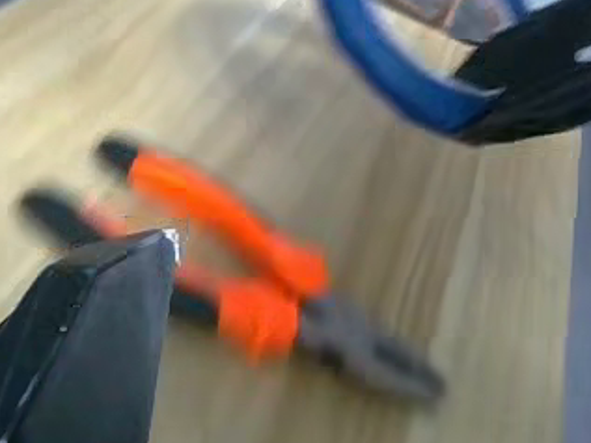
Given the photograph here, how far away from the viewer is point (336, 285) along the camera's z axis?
288 mm

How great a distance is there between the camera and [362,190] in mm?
331

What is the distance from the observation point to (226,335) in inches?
10.12

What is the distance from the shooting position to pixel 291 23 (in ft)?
1.36

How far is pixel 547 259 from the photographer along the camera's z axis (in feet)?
1.07

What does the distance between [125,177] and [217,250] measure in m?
0.05

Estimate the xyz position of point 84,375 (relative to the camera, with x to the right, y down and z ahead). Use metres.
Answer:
(-0.021, 0.015, 0.075)

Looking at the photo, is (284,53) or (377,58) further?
(284,53)

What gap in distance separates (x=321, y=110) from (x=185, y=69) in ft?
0.23

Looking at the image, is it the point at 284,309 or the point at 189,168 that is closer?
the point at 284,309

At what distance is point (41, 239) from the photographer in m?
0.27

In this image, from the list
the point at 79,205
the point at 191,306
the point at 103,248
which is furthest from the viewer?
the point at 79,205

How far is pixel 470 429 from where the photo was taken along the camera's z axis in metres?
0.26

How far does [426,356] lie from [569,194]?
0.14 metres

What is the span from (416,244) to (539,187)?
0.294 feet

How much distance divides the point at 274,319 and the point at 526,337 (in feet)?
0.36

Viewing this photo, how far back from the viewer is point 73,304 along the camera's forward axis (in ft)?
0.25

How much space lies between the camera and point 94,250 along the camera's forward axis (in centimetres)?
9.3

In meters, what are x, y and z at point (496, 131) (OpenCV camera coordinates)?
(0.071, -0.032, 0.255)

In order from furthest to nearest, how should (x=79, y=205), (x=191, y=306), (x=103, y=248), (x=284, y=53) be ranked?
(x=284, y=53) → (x=79, y=205) → (x=191, y=306) → (x=103, y=248)

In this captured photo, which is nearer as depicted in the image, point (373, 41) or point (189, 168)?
point (373, 41)

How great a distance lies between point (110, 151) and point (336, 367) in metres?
0.13

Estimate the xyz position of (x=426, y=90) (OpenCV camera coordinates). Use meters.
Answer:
(0.047, -0.047, 0.258)
